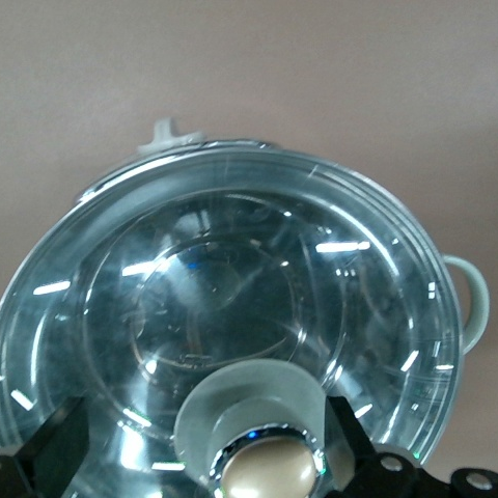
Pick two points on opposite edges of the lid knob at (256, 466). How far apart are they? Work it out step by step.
Real size ~ 3.4 cm
Edges: (224, 466), (315, 466)
Apparent size = 315 - 224 = 91 px
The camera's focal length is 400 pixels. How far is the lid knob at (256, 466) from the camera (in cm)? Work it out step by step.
Depth = focal length * real size / apparent size = 400 * 3.4 / 91 = 14.9 cm
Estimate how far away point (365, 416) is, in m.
0.22
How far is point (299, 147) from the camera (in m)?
0.32
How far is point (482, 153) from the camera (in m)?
0.34
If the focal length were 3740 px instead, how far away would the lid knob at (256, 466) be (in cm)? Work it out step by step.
Depth = focal length * real size / apparent size = 3740 * 3.4 / 91 = 139.7 cm
